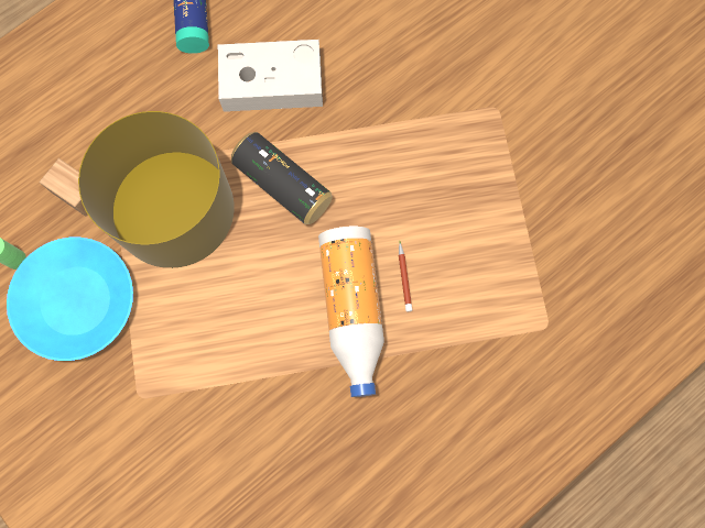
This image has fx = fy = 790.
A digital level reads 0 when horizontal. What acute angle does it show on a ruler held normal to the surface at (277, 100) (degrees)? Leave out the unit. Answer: 1
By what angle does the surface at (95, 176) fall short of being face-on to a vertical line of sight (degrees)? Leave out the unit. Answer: 89
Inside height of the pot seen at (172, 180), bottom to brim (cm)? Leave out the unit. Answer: 12.3
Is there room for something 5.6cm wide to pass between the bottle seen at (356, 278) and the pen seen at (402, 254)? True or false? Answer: False.
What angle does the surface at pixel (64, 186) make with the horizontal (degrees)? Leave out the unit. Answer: 0
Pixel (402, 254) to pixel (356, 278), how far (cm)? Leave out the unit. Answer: 9.3
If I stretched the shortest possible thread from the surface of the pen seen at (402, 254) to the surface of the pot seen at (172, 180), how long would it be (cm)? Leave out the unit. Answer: 21.9
